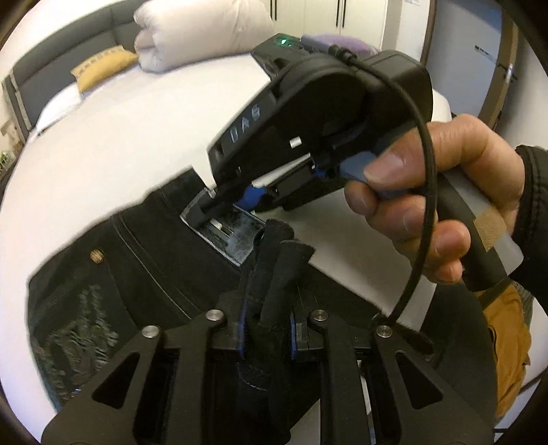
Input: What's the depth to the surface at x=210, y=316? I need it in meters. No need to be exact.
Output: Roughly 0.08 meters from the viewpoint.
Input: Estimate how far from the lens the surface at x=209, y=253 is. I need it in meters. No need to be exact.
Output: 0.17 meters from the camera.
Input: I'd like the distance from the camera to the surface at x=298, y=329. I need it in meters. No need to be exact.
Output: It's roughly 0.08 meters from the lens.
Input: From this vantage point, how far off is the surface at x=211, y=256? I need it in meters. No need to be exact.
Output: Estimated at 0.17 meters.
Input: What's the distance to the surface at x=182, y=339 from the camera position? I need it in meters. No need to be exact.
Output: Somewhere near 0.07 meters.
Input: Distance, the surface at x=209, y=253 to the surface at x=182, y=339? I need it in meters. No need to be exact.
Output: Roughly 0.11 meters.
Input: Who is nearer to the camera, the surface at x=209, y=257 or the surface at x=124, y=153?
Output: The surface at x=209, y=257, I think.
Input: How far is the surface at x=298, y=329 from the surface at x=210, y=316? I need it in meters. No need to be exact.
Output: About 0.04 meters apart.
